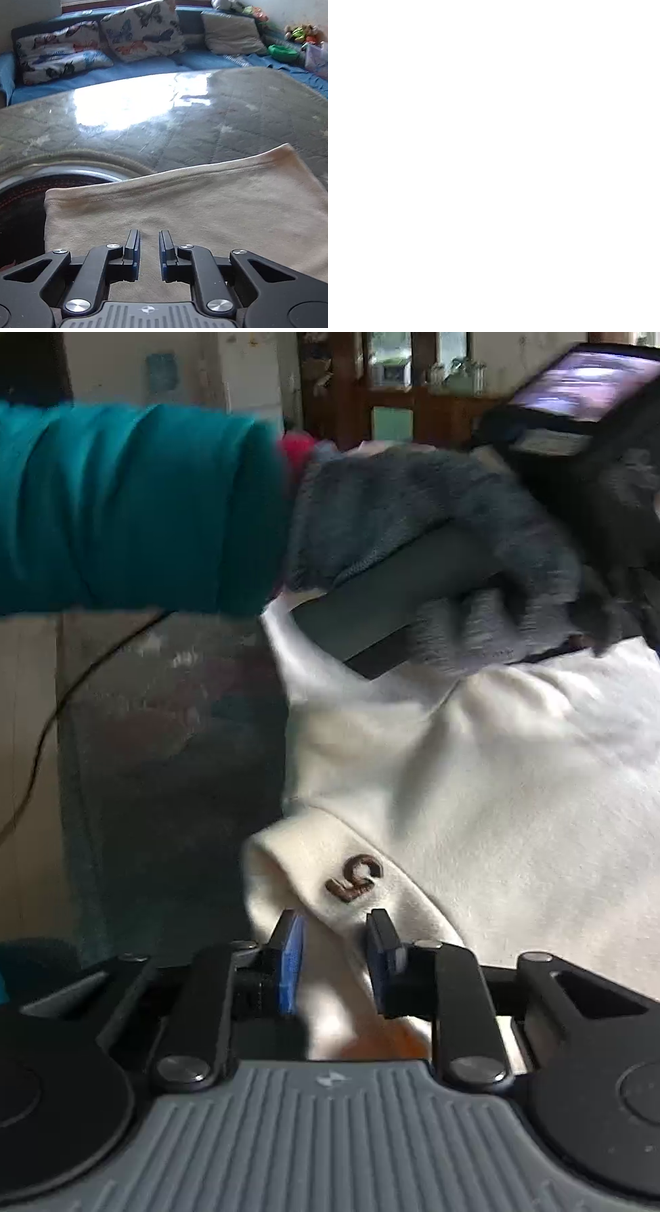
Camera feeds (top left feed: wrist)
A string stretched from the point at (219, 63) to the blue sofa near (115, 74) would measure 0.781m.
The straight-line distance between the cream garment near (214, 202) and the grey quilted table cover near (246, 117) is 0.198m.
Of the grey quilted table cover near (246, 117) and the blue sofa near (115, 74), the camera is farther from the blue sofa.
From the viewpoint of this photo, the cream garment near (214, 202) is 0.229m away.
The distance from the camera to the round dark inset near (17, 225) is 0.203m.
